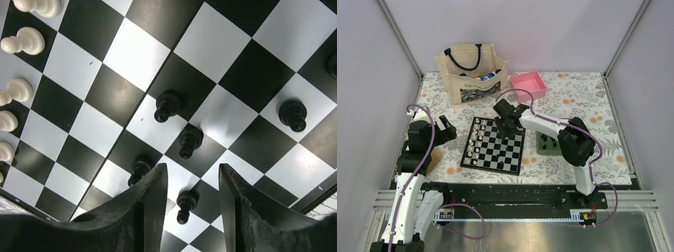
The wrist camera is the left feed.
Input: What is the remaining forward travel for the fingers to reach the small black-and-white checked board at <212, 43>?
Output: 53 mm
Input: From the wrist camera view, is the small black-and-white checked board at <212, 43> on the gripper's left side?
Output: nope
